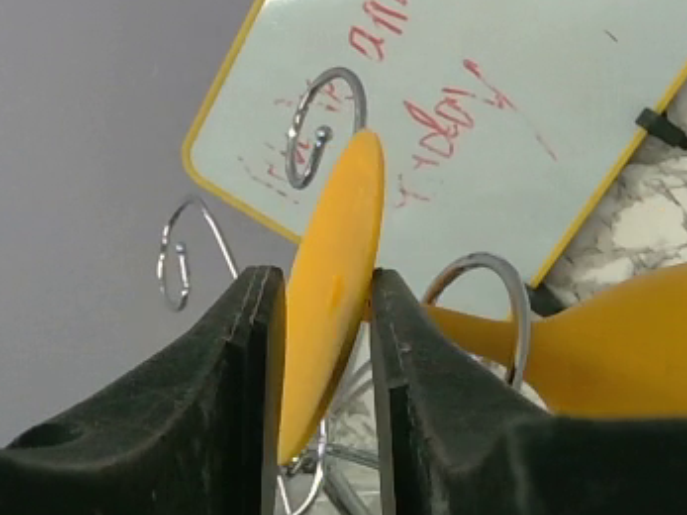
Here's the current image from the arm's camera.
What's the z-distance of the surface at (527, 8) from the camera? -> 50.6 centimetres
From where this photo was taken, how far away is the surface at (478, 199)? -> 55.8 centimetres
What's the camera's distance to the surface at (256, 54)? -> 55.0 centimetres
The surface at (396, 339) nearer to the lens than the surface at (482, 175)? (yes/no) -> Yes
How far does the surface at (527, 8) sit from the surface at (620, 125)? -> 10.2 centimetres
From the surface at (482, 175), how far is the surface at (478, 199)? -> 1.8 centimetres
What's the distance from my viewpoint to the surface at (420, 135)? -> 55.0 centimetres
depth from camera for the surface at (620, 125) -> 52.2 centimetres
